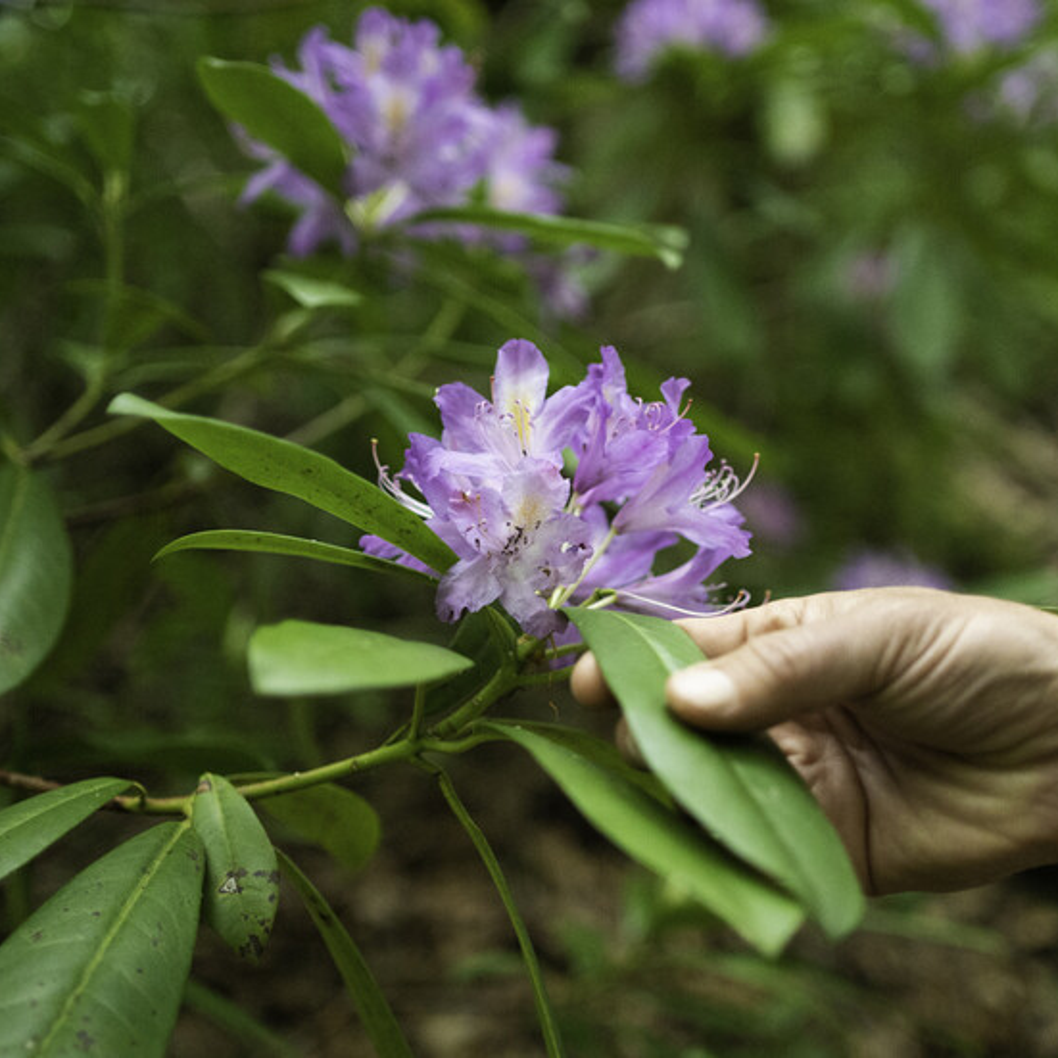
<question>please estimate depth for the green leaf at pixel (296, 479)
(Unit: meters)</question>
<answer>around 0.313 m</answer>
